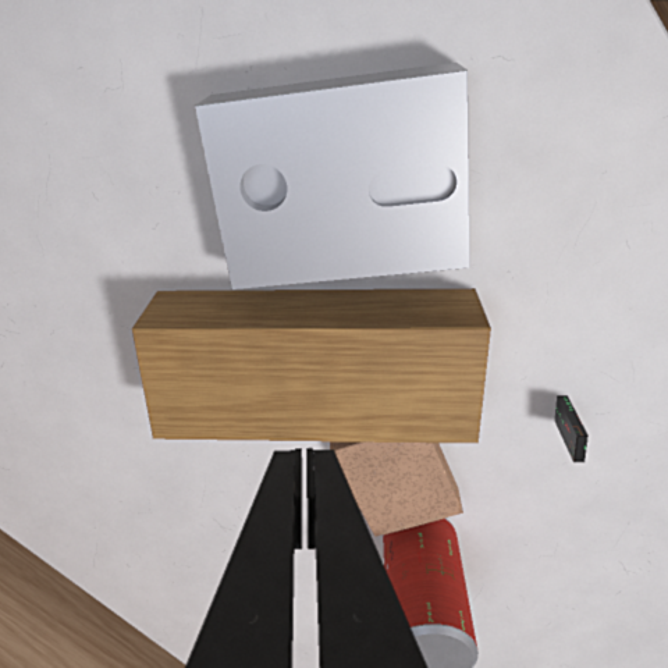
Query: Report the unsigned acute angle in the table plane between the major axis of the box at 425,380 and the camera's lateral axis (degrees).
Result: 1°
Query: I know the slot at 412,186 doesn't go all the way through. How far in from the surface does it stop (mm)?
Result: 6 mm
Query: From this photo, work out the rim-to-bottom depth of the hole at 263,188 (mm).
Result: 13 mm
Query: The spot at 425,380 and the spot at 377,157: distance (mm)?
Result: 148 mm
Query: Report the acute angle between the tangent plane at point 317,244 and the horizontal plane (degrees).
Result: 0°
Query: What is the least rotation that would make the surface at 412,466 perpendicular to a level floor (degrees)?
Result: 90°
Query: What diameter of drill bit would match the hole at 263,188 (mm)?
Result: 29 mm
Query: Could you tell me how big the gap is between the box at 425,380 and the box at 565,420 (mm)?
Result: 70 mm
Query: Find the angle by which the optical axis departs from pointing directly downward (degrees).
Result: 28°
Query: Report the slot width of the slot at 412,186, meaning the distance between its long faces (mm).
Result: 22 mm
